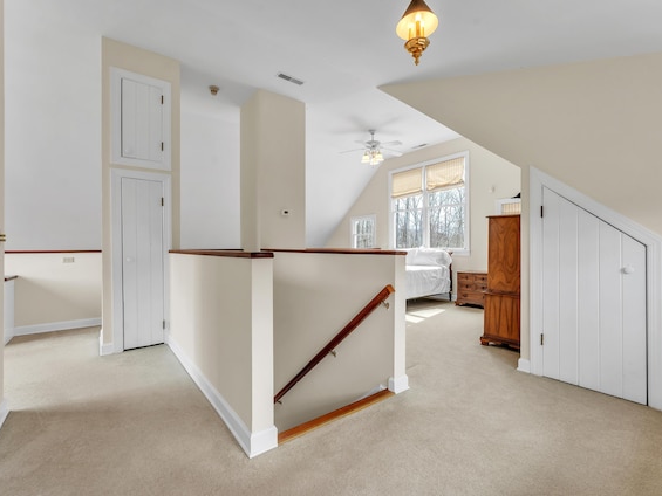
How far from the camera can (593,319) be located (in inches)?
94.1

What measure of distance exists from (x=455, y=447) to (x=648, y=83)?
8.87 feet

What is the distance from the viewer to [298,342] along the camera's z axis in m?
2.74

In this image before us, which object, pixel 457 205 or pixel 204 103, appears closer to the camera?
pixel 204 103

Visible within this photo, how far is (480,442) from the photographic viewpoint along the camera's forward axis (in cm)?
179

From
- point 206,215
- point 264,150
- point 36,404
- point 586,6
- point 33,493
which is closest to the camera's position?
point 33,493

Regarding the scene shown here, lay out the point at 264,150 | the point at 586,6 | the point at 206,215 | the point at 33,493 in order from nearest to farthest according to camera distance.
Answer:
the point at 33,493, the point at 586,6, the point at 264,150, the point at 206,215

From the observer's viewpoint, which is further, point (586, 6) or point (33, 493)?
point (586, 6)

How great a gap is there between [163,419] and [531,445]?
7.39 ft

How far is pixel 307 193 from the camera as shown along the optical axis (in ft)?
23.8

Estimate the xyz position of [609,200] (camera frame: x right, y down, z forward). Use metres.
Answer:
(2.07, -0.35, 2.28)

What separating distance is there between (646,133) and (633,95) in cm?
29

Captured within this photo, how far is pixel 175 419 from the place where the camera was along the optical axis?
2025 millimetres

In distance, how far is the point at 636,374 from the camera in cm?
221

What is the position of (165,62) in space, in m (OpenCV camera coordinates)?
(-1.85, -2.07, 3.47)

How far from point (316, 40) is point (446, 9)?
111 cm

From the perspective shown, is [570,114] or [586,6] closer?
[586,6]

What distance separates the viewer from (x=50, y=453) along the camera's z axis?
5.55 feet

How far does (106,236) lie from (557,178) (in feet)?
13.8

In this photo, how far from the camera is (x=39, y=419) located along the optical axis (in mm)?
2019

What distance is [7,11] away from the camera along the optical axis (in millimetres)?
2781

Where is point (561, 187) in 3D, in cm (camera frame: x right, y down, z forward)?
(186, -49, 249)

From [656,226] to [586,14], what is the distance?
146cm
